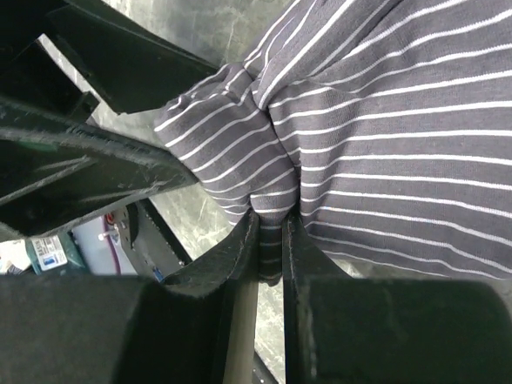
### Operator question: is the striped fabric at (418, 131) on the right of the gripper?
yes

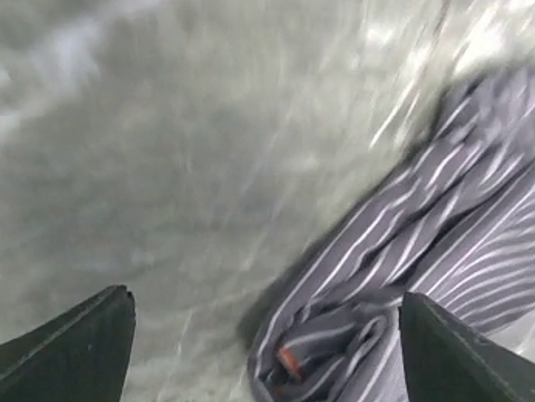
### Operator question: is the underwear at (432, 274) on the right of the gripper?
yes

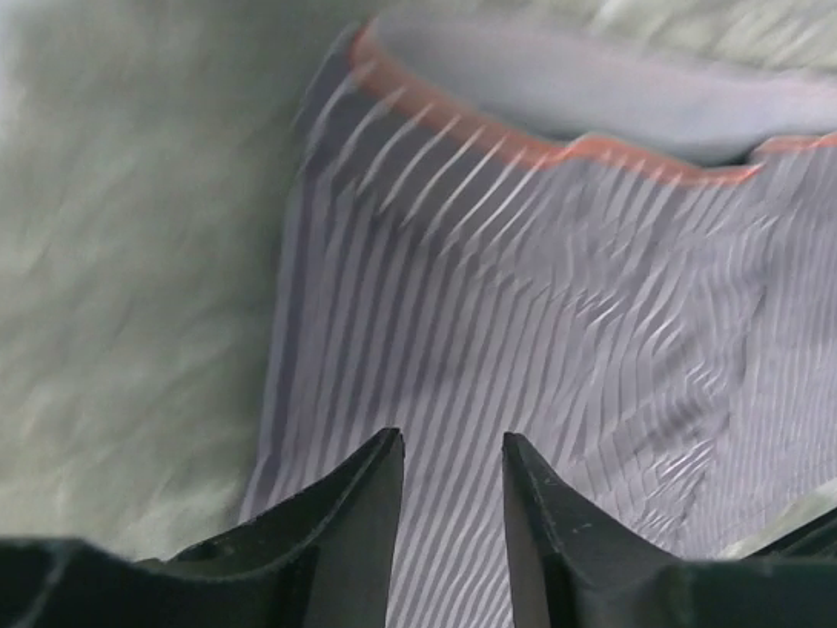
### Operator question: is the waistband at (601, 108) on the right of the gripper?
yes

